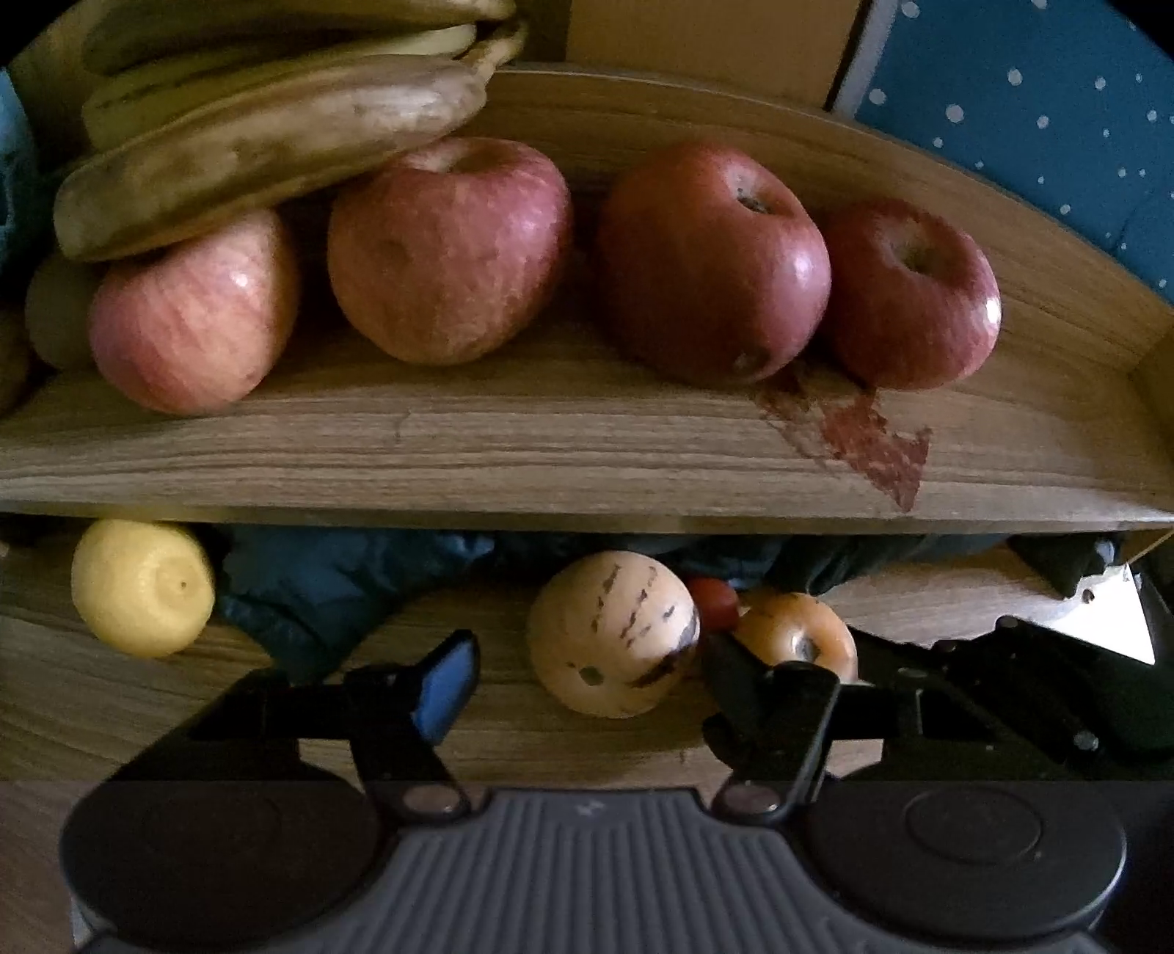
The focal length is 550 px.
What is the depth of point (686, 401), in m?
0.156
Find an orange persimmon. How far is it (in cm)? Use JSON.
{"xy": [795, 635], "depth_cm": 15.8}
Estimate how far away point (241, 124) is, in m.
0.068
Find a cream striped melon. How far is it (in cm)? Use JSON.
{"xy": [613, 635], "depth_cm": 14.3}
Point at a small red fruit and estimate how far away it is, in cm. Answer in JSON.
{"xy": [714, 599], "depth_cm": 18.0}
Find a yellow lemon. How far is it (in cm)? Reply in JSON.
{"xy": [144, 587], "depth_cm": 12.8}
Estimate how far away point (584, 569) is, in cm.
15.2
